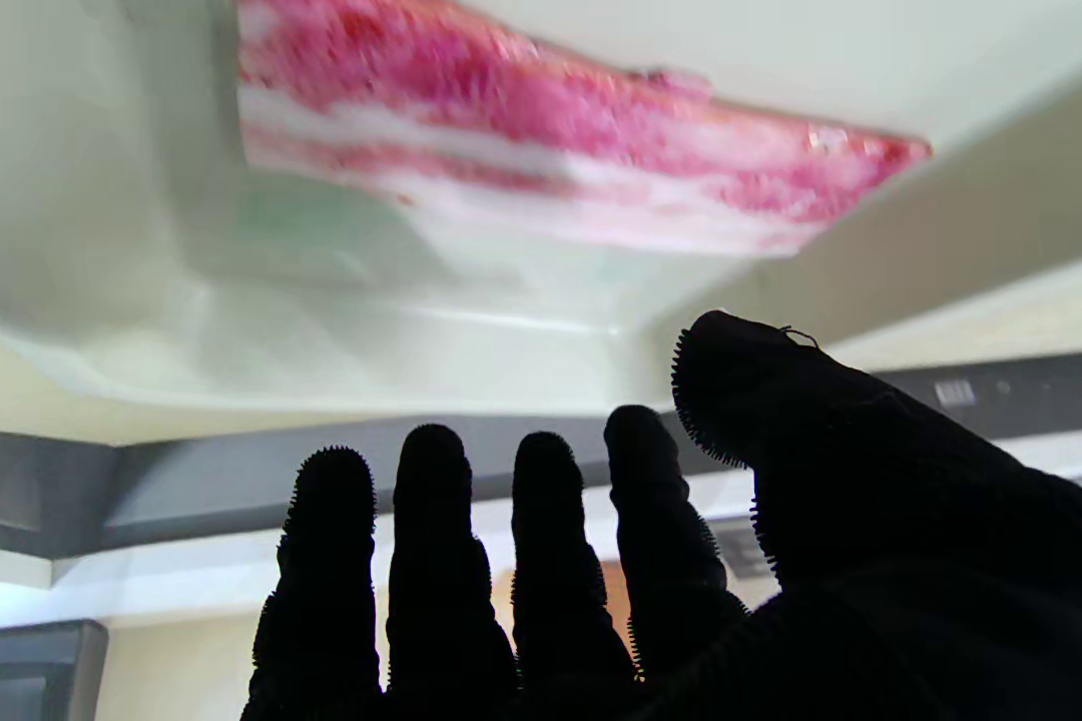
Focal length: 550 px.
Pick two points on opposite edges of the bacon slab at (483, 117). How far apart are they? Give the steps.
Physical size ≈ 15.3 cm
Edges: (239, 54), (846, 212)
Size in the image = √((846 − 239)² + (212 − 54)²) = 627 px
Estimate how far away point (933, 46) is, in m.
0.110
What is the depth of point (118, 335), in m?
0.155
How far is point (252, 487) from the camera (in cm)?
46.5
